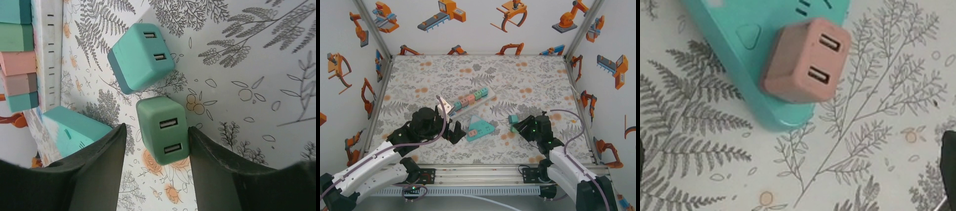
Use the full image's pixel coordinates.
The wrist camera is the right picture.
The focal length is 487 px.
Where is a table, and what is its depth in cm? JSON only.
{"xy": [939, 40], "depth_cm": 35.0}
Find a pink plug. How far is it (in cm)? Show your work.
Pixel: (809, 60)
Edge pixels: (791, 101), (822, 19)
Size in pixels = sqrt((822 - 791)^2 + (101 - 19)^2) = 88 px
True size ≈ 4.7 cm
Distance = focal length * true size / size in pixels = 487 * 4.7 / 88 = 26.0 cm
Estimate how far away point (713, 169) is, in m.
0.30
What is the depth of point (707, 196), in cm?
29.8
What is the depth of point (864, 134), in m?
0.33
